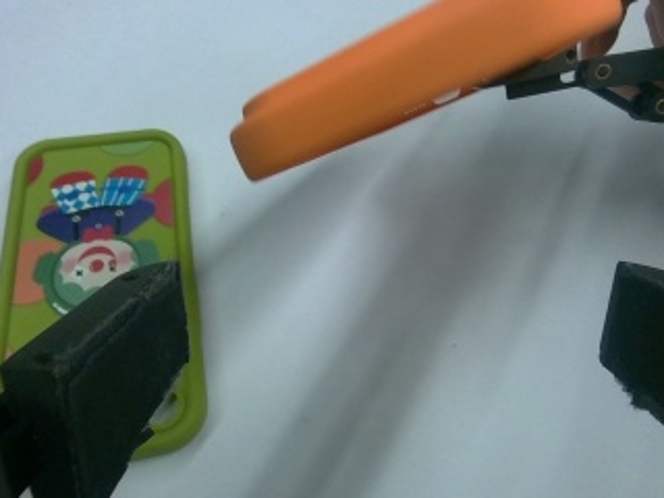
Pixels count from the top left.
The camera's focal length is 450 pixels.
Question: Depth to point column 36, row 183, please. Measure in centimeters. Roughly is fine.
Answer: 21

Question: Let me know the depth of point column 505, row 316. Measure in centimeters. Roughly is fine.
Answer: 21

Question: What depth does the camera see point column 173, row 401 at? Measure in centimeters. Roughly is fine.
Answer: 17

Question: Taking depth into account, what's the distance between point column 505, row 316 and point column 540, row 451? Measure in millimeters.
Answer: 59

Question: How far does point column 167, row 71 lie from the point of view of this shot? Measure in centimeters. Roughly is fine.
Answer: 27

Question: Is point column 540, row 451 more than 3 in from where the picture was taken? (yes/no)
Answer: Yes

